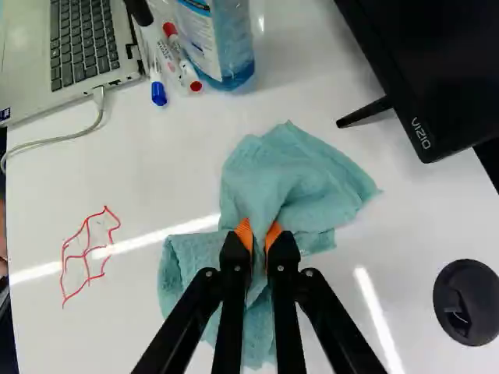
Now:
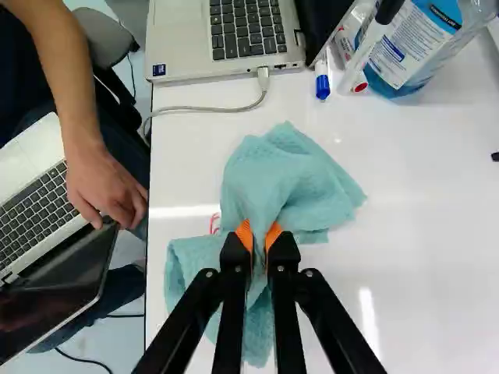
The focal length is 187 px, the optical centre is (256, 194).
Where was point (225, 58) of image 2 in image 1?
[63, 86]
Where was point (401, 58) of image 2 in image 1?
[202, 51]
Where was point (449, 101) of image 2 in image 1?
[289, 80]
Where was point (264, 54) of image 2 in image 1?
[98, 74]
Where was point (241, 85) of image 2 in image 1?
[84, 108]
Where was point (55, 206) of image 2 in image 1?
out of view
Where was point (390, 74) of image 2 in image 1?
[208, 68]
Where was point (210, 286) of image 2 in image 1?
on the gripper
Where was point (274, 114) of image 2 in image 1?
[117, 130]
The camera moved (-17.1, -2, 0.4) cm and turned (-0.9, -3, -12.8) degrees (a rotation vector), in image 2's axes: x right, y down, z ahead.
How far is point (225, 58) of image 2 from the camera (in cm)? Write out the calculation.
Same point in image 1: (63, 86)
Lens distortion: too large to triangulate
Estimated depth ≈ 25.2 cm
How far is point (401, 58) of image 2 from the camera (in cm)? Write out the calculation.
Same point in image 1: (202, 51)
Lens distortion: small
Without the rotation = (202, 51) rotated by (0.9, 3, 12.8) degrees = (245, 40)
Disparity in x = 245 - 401 = -156 px
Pixels from centre = 245 - 256 = -11 px
Depth = (focal length × move right - pixels from centre × move ahead) / disparity = (187 × (-17.1) - (-11) × 0.4) / (-156) = (-3197.7 - (-4.4)) / (-156) = -3193.3 / (-156) = 20.5 cm
